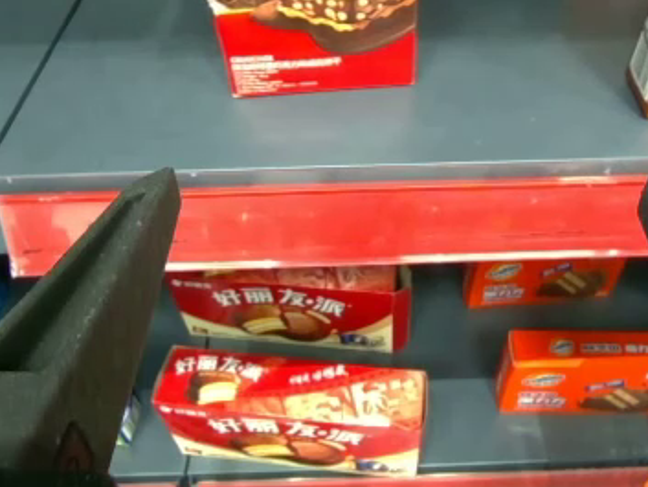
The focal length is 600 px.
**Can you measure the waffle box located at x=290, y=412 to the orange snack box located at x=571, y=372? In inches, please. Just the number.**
10.3

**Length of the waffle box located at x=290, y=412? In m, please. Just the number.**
0.230

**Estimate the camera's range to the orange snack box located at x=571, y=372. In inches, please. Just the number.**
22.0

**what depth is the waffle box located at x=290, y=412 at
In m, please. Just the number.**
0.501

